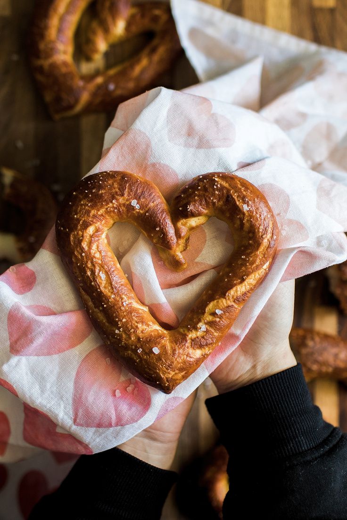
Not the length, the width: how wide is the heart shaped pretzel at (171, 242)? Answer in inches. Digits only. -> 5.6
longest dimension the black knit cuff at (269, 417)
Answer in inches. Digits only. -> 3.4
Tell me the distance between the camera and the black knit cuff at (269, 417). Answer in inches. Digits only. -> 19.8
